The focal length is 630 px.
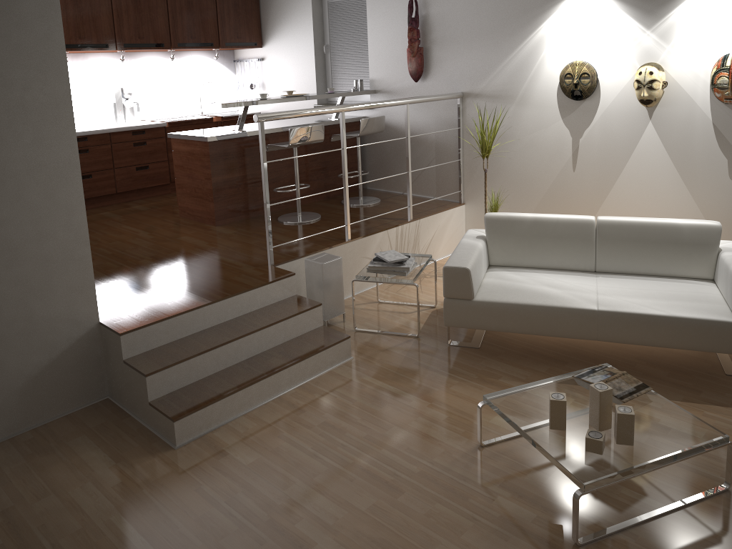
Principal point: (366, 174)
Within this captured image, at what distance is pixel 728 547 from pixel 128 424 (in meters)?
2.75

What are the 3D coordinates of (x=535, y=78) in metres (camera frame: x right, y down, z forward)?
(1.42, -0.80, 5.24)

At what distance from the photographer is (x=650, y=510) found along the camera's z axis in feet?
8.19

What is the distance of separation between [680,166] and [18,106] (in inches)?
168

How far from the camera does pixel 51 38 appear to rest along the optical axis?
316 cm

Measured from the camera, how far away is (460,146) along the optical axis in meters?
5.84

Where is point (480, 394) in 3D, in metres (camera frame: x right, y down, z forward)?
(0.62, 1.20, 3.42)

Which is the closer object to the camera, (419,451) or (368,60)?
(419,451)

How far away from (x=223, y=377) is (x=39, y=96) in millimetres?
1750

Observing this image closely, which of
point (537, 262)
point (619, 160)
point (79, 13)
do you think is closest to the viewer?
point (537, 262)

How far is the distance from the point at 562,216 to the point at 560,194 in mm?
1111

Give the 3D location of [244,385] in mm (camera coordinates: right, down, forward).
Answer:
(-646, 1120, 3318)

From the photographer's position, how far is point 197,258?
4571 mm

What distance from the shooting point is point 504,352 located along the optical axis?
388cm

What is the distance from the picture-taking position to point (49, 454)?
3036 millimetres

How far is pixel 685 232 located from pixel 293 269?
8.53 ft

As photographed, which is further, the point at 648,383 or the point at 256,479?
the point at 648,383

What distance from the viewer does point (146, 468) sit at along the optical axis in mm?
2900

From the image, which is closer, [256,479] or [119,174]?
[256,479]

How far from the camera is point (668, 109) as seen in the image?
14.9 feet

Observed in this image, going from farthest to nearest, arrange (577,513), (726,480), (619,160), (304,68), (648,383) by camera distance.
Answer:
(304,68) → (619,160) → (648,383) → (726,480) → (577,513)

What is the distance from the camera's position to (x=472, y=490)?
2658 millimetres

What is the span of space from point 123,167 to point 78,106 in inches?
35.8
